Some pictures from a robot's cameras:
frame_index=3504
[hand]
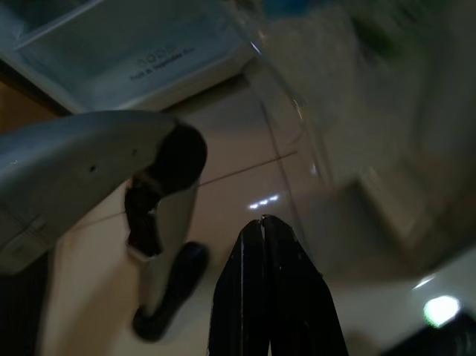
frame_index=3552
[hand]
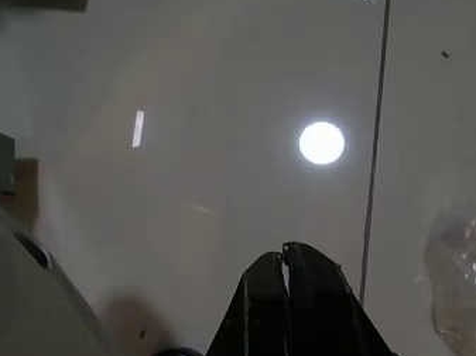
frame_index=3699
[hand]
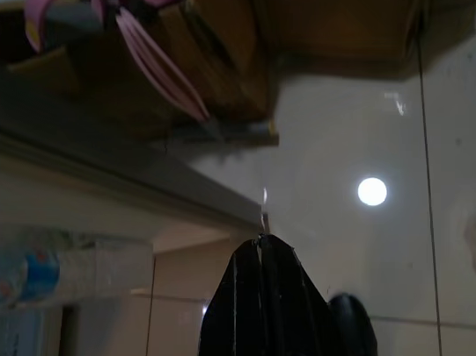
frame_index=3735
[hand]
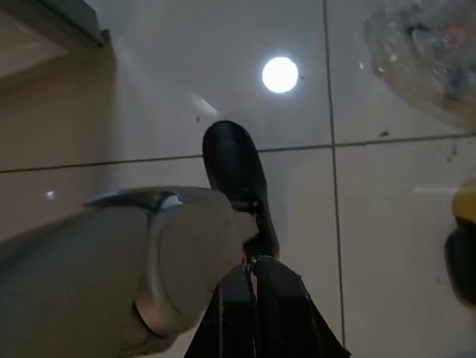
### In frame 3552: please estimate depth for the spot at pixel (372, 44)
53.6cm.

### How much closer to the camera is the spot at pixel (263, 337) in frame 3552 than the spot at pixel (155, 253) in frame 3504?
33.8cm.

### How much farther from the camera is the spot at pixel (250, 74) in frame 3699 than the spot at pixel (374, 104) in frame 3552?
17.1cm.

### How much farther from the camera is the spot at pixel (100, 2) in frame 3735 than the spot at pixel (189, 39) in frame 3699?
15.6cm.

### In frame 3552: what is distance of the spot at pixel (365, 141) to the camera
52.2cm.

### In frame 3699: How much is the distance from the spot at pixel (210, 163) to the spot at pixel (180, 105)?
22.1cm.

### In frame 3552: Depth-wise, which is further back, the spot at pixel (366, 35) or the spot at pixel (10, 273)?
The spot at pixel (366, 35).

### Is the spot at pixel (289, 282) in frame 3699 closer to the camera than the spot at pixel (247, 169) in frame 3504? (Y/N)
Y.

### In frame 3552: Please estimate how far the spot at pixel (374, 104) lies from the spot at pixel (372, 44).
6.0cm.

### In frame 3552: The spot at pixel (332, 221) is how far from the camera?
51.1cm.

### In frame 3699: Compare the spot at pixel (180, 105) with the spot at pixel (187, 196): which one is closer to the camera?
The spot at pixel (187, 196).

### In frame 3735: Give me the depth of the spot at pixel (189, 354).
8.4cm.

